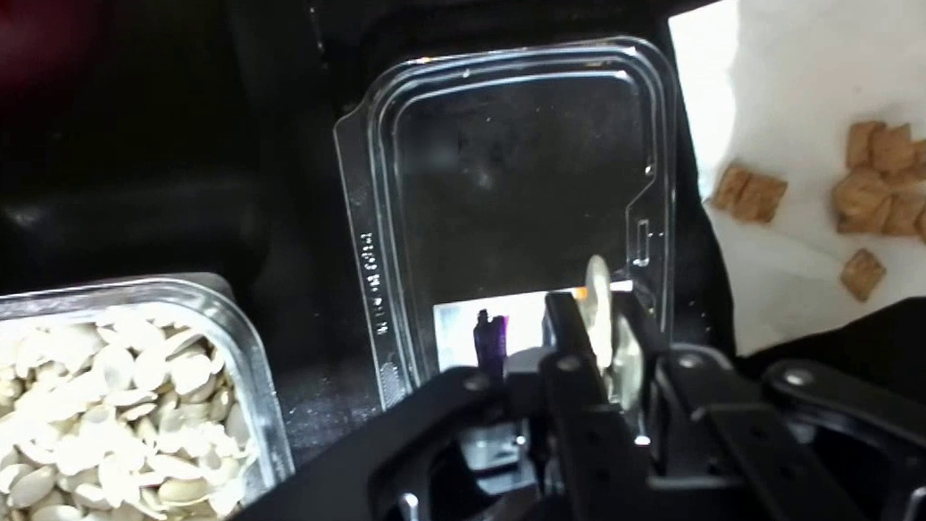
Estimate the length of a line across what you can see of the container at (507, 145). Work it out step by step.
Actual span: about 14.0 cm
Opposite edges: (353, 241), (673, 184)
Span in pixels = sqrt((673 - 353)^2 + (241 - 184)^2) = 325 px
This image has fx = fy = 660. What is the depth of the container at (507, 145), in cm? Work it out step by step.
Distance from the camera = focal length * actual span / span in pixels = 660 * 14.0 / 325 = 28.4 cm
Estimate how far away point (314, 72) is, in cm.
25.2
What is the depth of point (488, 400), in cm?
11.6
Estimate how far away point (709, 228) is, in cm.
29.6
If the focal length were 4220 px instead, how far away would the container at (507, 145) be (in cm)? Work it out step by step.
Distance from the camera = focal length * actual span / span in pixels = 4220 * 14.0 / 325 = 181.8 cm
